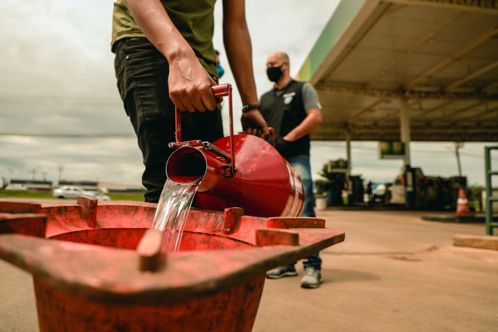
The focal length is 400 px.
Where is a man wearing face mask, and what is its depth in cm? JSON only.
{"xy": [293, 143], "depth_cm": 270.1}
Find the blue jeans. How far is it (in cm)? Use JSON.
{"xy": [308, 198], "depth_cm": 268.3}
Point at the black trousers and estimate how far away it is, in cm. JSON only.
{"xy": [156, 109], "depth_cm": 151.4}
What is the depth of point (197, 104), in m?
1.317
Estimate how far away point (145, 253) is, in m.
0.725
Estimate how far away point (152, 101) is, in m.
1.525
